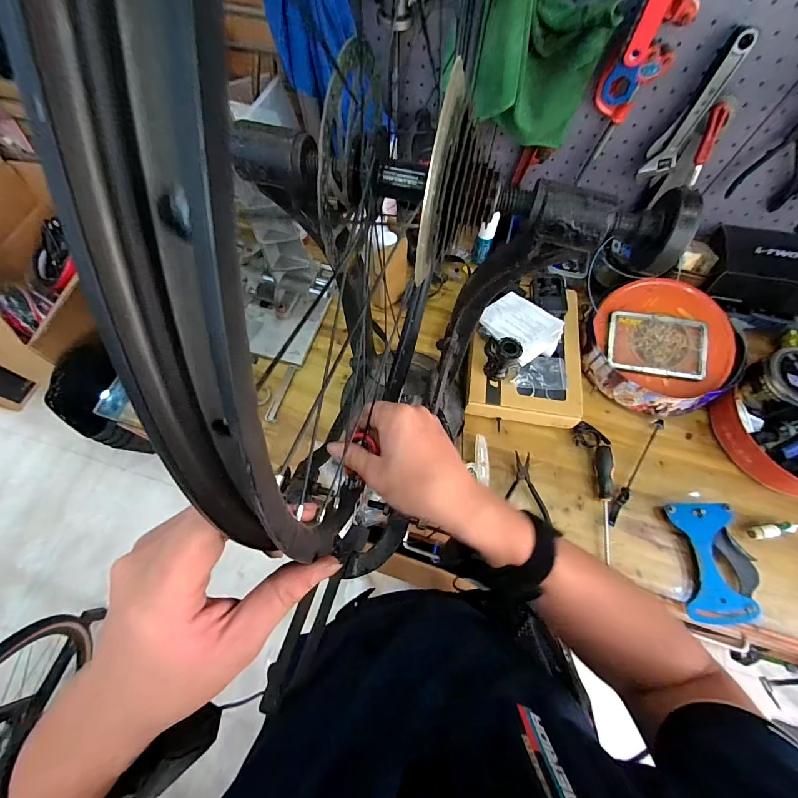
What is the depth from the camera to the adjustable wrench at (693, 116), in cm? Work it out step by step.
Opposite edges: (750, 26), (649, 178)
True size across the line of sight ≈ 30.8 cm
Apparent size = √((750 − 649)² + (178 − 26)²) = 182 px
Focal length ≈ 370 px
Depth = focal length × true size ÷ apparent size = 370 × 30.8 ÷ 182 = 62.6 cm
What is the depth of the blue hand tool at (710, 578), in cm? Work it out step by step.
Opposite edges: (698, 502), (728, 626)
True size across the line of sight ≈ 22.5 cm
Apparent size = √((728 − 698)² + (626 − 502)²) = 128 px
Depth = focal length × true size ÷ apparent size = 370 × 22.5 ÷ 128 = 65.0 cm
